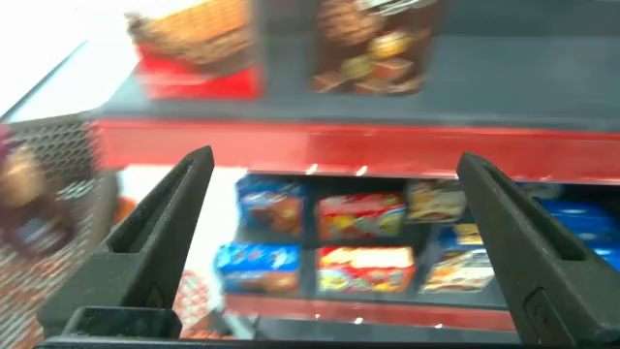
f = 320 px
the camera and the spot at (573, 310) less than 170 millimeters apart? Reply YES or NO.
YES.
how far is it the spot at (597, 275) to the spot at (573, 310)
12 millimeters.
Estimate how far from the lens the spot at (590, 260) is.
78 millimeters.
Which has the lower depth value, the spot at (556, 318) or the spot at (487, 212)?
The spot at (556, 318).
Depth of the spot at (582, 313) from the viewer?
67 millimeters.
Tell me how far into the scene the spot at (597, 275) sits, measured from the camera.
74 millimeters.
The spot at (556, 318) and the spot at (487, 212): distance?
39 millimeters.
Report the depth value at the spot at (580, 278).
73 millimeters.
